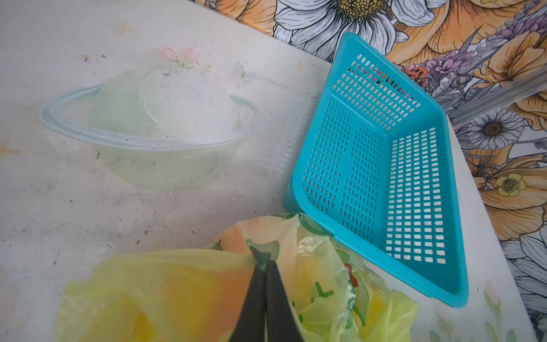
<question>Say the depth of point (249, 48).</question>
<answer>Around 0.394 m.</answer>
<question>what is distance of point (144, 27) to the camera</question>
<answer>Around 0.316 m.</answer>
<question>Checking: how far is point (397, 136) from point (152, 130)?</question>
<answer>Around 0.488 m.</answer>
